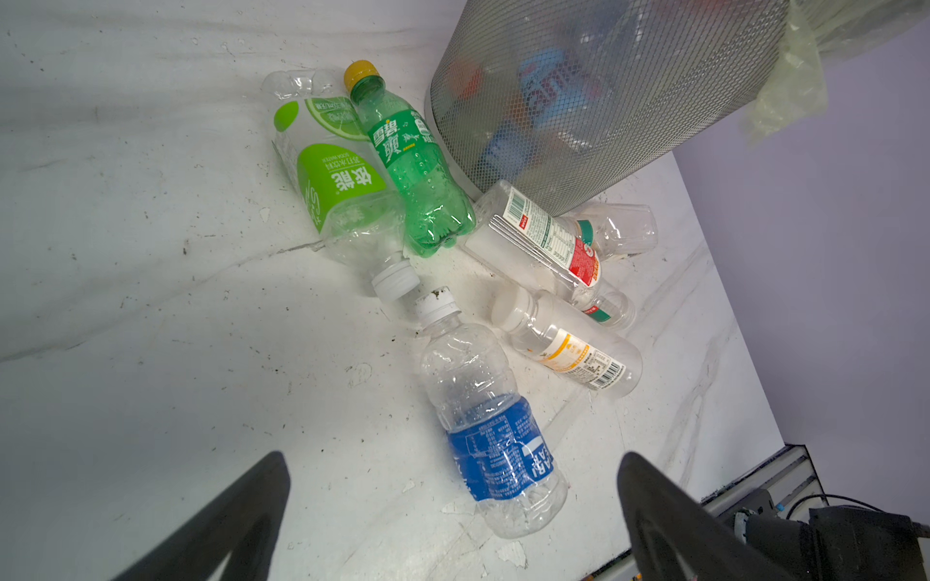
Looking at the picture, would you say the white cap near column 395, row 281 is left or right of the white-capped bottle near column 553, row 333? Return JSON.
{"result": "left"}
Looking at the picture, is the blue label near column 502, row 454 to the right or to the left of the fingertips? Return JSON.
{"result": "right"}
To head to the white cap near column 395, row 281, should the blue label move down or up in the image? Return JSON.
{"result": "up"}
Image question: is the blue label up or down from the white-capped bottle? Return JSON.
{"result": "down"}
